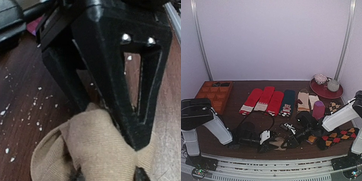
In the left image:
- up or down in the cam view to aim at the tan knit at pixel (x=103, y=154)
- Up
